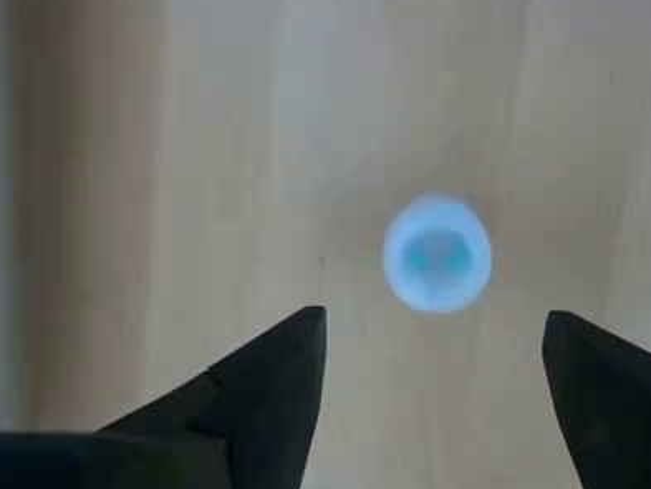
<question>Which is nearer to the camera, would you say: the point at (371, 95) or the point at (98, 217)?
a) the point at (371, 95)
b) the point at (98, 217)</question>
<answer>a</answer>
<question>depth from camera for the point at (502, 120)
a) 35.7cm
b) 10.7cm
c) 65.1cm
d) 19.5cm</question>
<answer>d</answer>
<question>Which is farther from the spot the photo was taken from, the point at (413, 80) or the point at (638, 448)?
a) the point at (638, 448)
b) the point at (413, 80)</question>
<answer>b</answer>
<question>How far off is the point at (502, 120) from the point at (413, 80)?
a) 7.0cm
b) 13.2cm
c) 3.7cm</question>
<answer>c</answer>
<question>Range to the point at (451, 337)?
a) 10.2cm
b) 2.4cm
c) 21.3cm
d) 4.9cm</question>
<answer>c</answer>
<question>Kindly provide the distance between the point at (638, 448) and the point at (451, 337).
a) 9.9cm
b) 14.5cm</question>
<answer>b</answer>
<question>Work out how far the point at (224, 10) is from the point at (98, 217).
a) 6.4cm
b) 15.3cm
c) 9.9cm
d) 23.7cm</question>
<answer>c</answer>
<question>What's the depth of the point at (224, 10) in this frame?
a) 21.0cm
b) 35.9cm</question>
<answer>a</answer>
